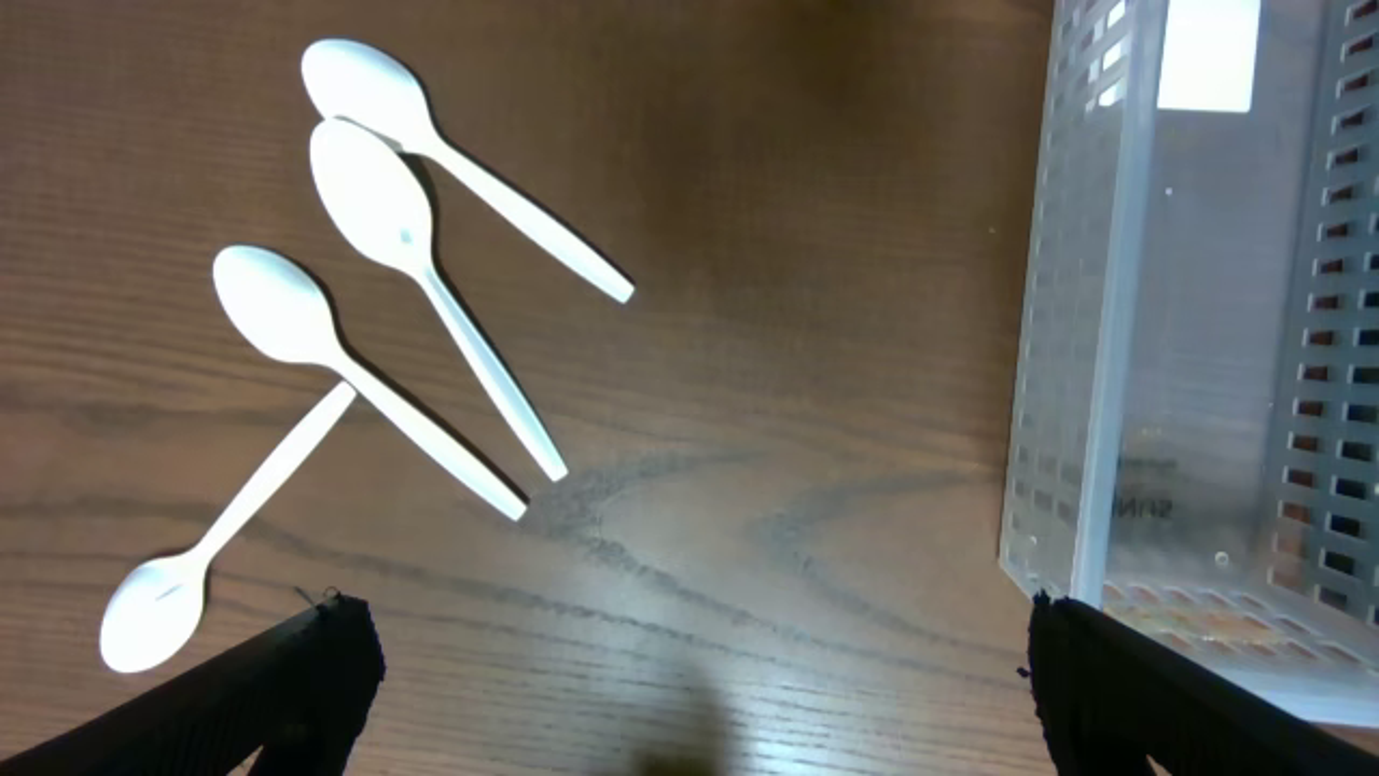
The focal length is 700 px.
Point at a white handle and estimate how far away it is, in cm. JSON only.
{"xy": [414, 423], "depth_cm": 29.1}
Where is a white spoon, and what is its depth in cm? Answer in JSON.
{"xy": [375, 201], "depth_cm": 28.1}
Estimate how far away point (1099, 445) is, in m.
0.20
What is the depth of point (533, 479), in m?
0.29
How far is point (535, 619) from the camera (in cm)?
29.6
